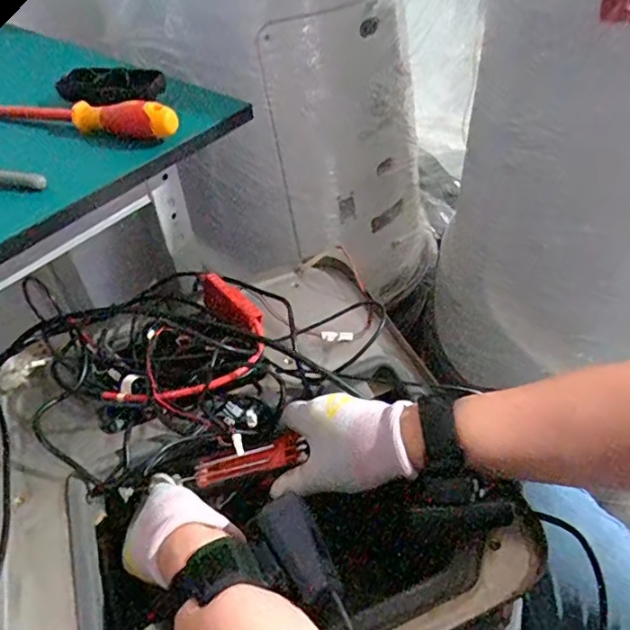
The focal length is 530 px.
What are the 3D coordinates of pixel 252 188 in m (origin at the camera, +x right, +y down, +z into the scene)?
(-0.104, -0.209, 0.884)

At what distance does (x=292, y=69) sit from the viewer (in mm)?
771

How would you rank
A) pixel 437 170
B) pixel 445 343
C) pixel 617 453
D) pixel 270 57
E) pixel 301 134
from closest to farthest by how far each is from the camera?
pixel 617 453 < pixel 270 57 < pixel 301 134 < pixel 445 343 < pixel 437 170

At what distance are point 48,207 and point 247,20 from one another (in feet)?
1.239

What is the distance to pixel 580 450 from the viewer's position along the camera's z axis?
353 millimetres

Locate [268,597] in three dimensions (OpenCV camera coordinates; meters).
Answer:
(-0.028, 0.168, 0.317)

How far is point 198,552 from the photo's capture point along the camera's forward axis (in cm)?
34.0

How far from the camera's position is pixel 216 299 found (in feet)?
1.703

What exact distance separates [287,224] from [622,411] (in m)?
0.668

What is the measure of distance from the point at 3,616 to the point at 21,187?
329 mm

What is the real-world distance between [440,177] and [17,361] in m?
1.139

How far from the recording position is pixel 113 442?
45.5 cm

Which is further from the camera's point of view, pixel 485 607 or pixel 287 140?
pixel 287 140

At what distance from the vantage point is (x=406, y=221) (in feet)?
3.494

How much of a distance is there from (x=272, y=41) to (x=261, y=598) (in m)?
0.697

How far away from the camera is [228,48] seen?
29.48 inches

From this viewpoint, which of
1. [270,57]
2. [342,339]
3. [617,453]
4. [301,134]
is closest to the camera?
[617,453]

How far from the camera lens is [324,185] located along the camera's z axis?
2.955 feet

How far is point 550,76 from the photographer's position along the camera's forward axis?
586 millimetres

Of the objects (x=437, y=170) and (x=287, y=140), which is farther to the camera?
(x=437, y=170)

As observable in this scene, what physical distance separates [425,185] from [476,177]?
699mm

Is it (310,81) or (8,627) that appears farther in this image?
(310,81)

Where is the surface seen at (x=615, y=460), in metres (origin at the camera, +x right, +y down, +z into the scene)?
(0.195, 0.094, 0.346)
